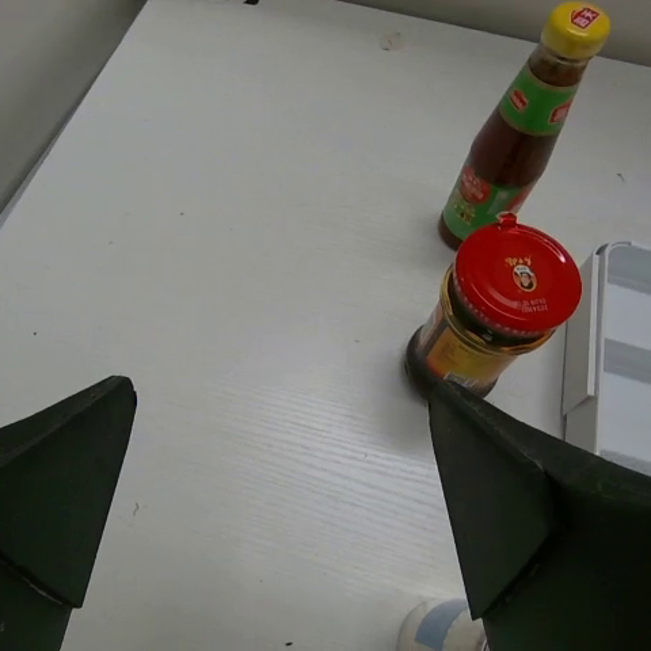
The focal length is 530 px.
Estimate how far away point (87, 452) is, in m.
0.121
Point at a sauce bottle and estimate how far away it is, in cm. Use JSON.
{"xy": [511, 149], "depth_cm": 34.2}
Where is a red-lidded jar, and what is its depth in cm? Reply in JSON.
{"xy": [511, 288], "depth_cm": 26.7}
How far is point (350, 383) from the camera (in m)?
0.384
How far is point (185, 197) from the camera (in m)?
0.454
